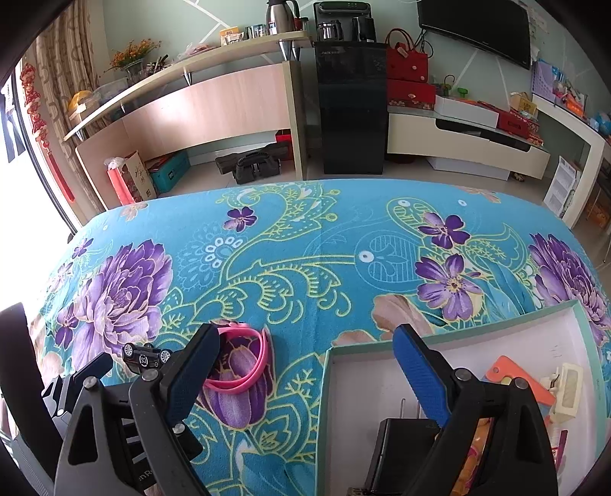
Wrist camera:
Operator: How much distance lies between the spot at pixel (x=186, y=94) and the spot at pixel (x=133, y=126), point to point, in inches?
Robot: That's roughly 18.9in.
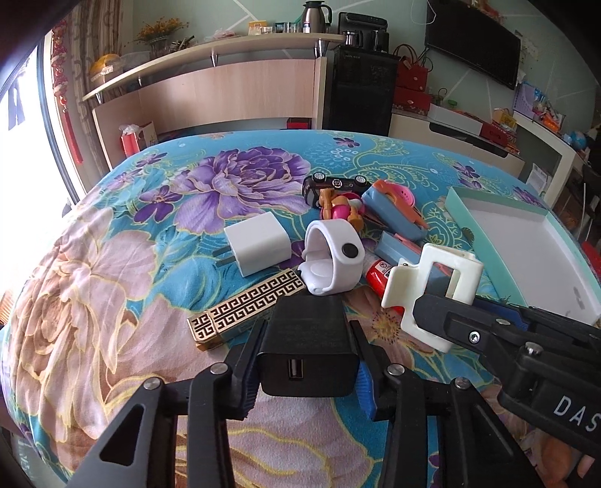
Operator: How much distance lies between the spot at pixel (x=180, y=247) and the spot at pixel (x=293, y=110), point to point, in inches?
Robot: That's roughly 53.7in.
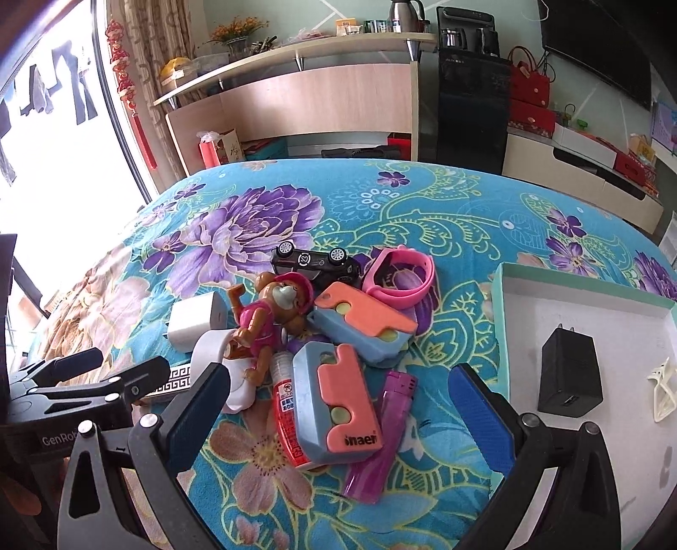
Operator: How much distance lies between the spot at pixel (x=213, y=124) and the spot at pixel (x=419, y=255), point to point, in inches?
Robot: That's roughly 64.5in.
